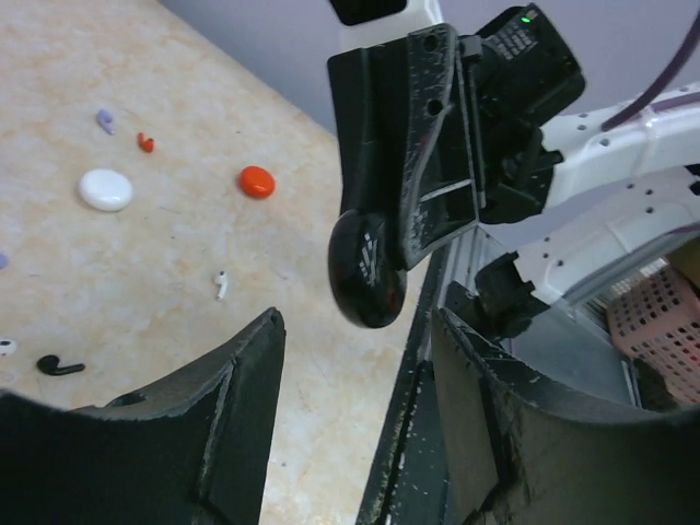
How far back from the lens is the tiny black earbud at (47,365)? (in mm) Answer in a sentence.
Its depth is about 326 mm.
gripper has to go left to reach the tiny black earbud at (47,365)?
yep
